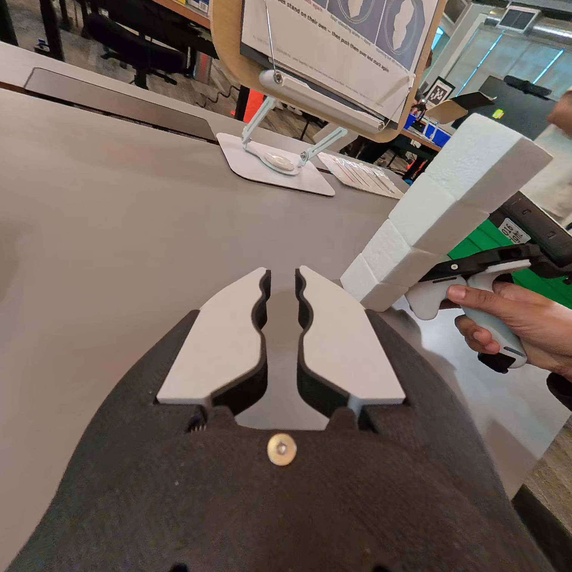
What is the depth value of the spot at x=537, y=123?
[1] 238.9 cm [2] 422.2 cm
2

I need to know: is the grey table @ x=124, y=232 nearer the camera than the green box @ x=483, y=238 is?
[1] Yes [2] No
1

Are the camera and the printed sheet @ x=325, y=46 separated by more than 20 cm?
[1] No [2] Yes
2

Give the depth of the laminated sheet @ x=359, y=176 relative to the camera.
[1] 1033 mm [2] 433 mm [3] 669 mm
3

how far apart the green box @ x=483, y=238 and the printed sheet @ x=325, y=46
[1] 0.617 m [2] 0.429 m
2

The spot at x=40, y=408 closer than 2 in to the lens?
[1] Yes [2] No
2

